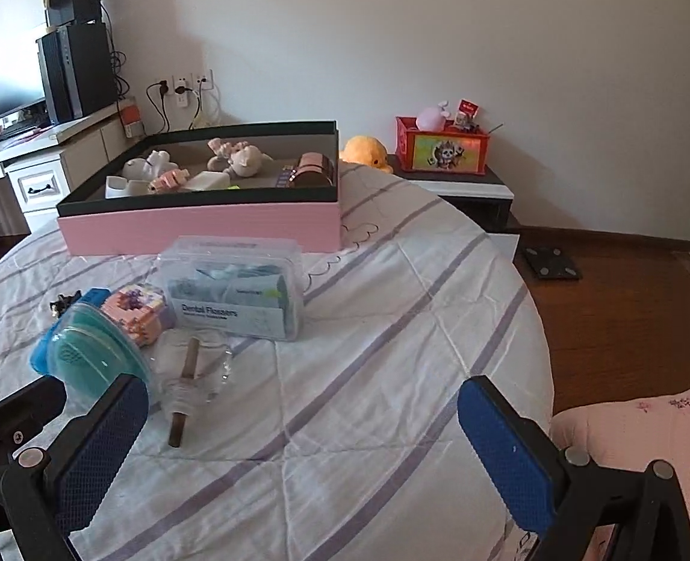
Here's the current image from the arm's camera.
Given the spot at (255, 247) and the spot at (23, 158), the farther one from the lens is the spot at (23, 158).
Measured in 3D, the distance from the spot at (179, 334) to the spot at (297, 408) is 9.4 cm.
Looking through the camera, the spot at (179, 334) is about 22.2 cm away.
